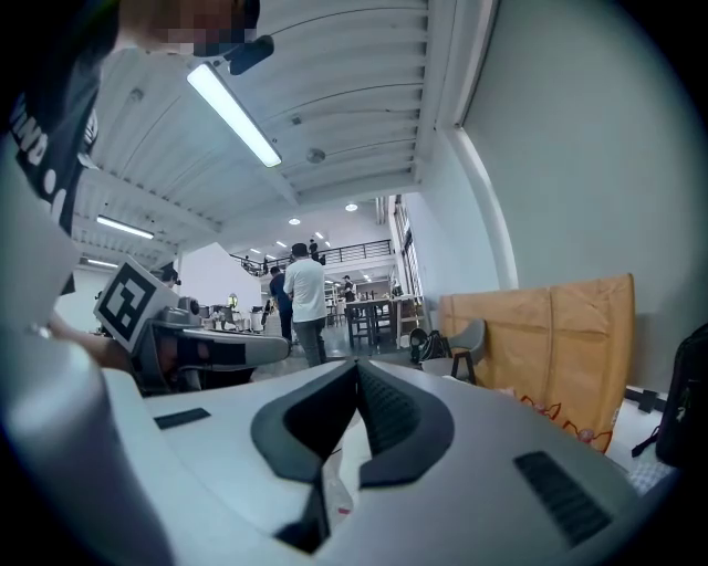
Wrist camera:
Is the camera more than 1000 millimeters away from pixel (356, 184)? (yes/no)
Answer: yes
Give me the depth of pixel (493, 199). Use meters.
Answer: It's 1.022 meters away.
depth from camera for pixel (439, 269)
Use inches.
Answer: The depth is 85.0 inches.
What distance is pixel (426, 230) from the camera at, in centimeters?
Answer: Estimated at 247.7 centimeters.
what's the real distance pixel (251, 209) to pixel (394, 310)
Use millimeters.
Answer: About 3099 millimeters, straight-line.
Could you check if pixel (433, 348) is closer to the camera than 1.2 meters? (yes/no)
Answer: no
